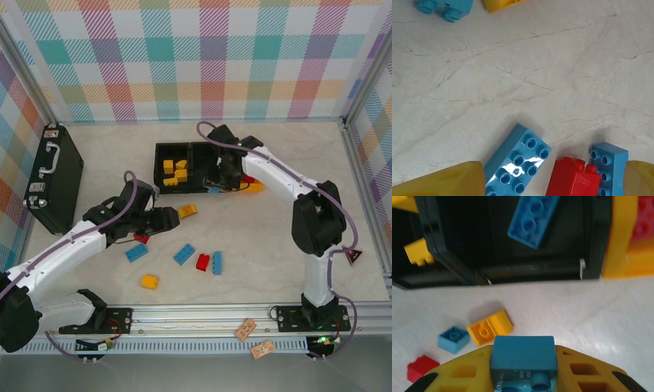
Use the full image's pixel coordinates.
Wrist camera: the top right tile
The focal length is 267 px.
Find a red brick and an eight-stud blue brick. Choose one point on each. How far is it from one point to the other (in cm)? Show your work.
Red brick: at (572, 186), depth ≈ 22.2 cm
Eight-stud blue brick: at (516, 178), depth ≈ 20.7 cm
Offset in the image plane ≈ 4.7 cm
Depth offset = 22.2 - 20.7 = 1.5 cm
Total distance = √(offset in the image plane² + depth offset²) = √(4.7² + 1.5²) = 4.9 cm
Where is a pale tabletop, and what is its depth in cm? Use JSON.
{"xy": [623, 61], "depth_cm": 28.8}
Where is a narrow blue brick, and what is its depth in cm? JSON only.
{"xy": [609, 179], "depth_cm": 24.9}
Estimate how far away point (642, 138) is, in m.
0.31
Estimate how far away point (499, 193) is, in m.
0.20
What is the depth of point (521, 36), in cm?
22.2
